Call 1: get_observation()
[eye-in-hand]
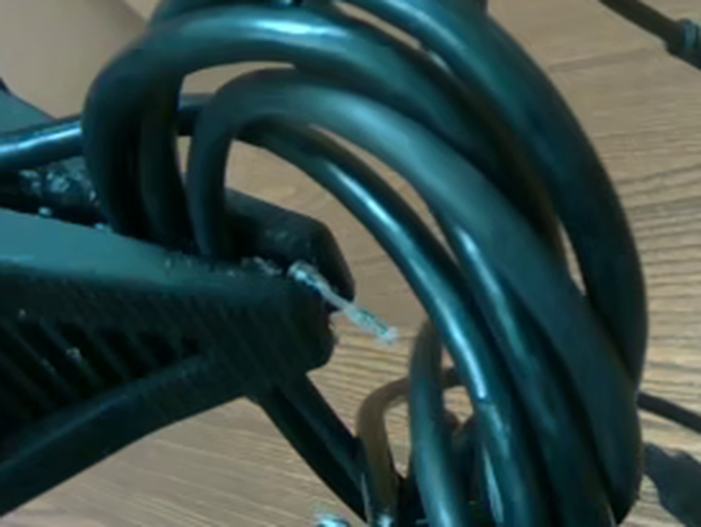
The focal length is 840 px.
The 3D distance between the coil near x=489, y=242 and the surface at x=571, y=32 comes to 21.7 inches.
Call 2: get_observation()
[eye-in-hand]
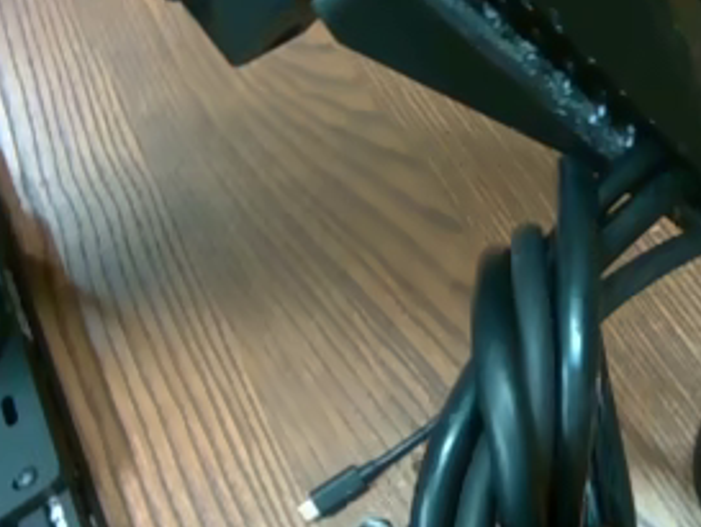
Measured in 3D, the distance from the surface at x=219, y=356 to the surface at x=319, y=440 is 2.7 inches.
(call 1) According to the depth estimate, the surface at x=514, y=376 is 2.9 inches from the camera.
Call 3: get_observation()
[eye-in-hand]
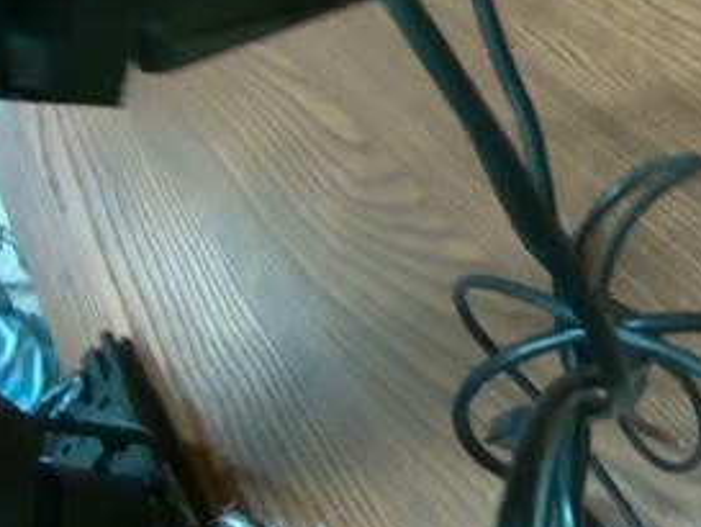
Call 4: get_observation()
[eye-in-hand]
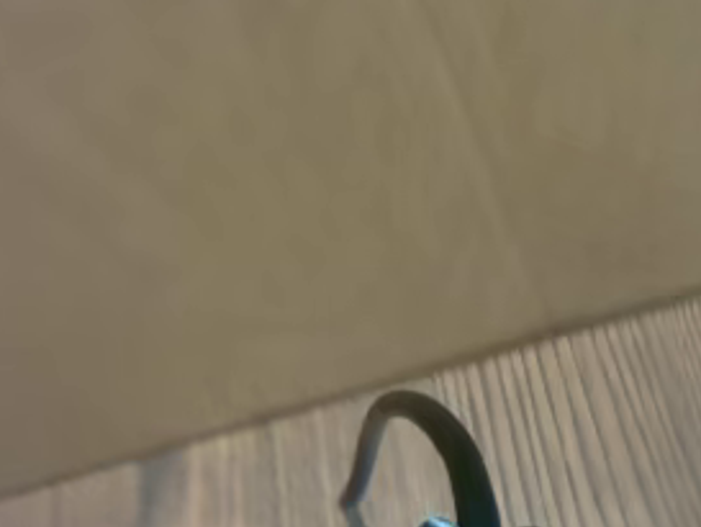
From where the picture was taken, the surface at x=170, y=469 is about 17.5 inches away.
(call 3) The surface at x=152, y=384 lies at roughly 21.6 inches from the camera.
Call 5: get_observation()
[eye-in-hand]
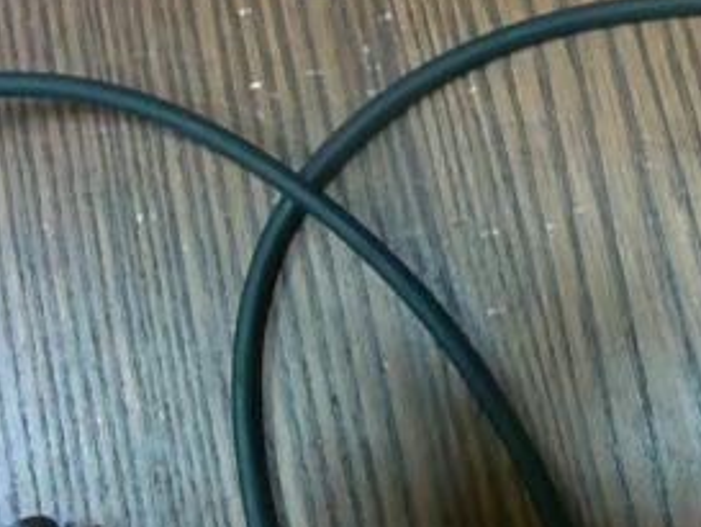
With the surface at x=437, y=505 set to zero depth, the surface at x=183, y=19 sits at 0.8 inches.
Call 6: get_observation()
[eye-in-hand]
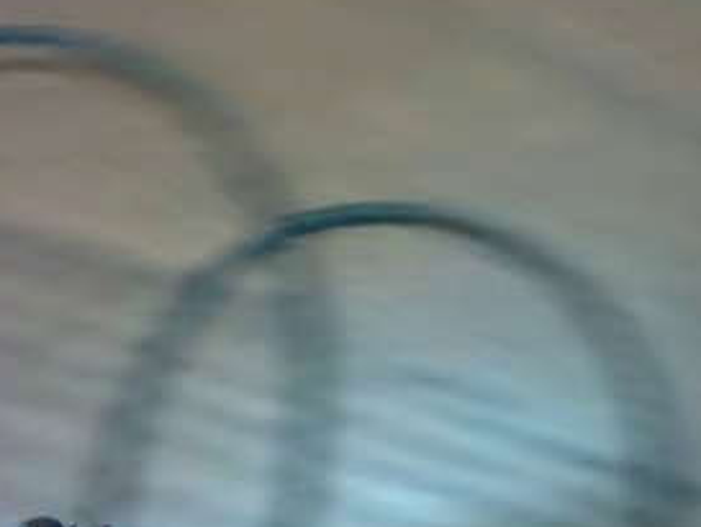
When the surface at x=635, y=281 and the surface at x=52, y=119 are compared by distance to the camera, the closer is the surface at x=635, y=281.
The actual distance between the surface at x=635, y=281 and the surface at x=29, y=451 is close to 5.6 inches.
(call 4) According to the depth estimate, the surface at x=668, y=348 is 14.7 inches from the camera.
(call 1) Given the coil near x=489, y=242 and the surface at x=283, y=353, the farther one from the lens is the surface at x=283, y=353.
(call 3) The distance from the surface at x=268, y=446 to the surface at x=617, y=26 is 11.3 inches.
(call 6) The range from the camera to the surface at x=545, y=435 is 7.2 inches.
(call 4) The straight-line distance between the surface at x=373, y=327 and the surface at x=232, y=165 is 5.0 inches.
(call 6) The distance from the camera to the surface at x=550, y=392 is 7.3 inches.
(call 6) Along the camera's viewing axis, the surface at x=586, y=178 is 8.1 inches out.
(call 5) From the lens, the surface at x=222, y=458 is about 5.5 inches away.
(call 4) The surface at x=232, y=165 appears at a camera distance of 9.9 inches.
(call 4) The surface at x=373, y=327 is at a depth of 14.0 inches.
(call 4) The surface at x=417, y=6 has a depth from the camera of 8.1 inches.
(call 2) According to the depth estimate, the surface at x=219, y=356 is 16.1 inches from the camera.
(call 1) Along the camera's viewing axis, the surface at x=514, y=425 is 2.9 inches out.
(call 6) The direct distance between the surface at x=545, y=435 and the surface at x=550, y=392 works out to 0.4 inches.
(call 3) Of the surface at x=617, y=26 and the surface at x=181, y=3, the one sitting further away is the surface at x=617, y=26.
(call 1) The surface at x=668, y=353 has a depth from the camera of 15.6 inches.
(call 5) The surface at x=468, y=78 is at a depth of 5.6 inches.
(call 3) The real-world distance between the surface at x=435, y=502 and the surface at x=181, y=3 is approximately 11.4 inches.
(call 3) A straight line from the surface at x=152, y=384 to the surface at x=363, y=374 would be 6.8 inches long.
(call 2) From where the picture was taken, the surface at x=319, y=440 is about 14.6 inches away.
